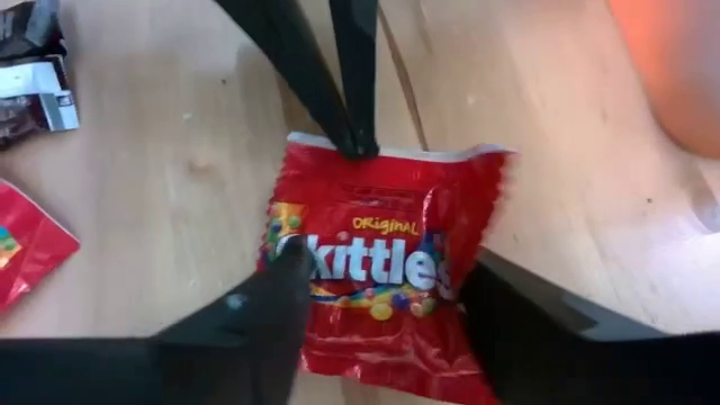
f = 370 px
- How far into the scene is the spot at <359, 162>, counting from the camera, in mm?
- 107 mm
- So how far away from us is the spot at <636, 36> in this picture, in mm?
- 122 mm
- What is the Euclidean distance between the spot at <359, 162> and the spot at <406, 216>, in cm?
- 2 cm
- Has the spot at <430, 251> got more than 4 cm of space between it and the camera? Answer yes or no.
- yes
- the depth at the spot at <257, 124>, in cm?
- 12 cm
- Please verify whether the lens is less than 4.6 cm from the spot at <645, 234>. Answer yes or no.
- no
